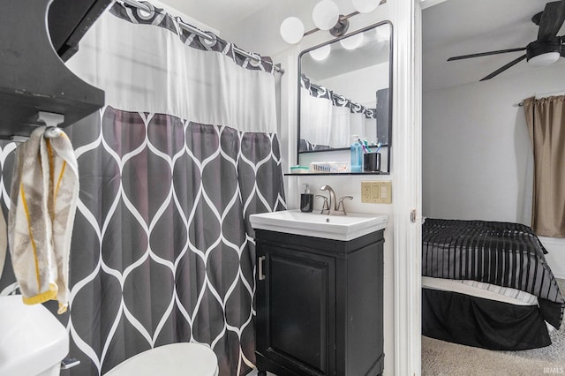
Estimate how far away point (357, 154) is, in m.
1.624
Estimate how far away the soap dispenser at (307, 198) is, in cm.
180.5
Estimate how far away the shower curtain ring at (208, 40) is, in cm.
156.0
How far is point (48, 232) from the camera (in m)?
0.433
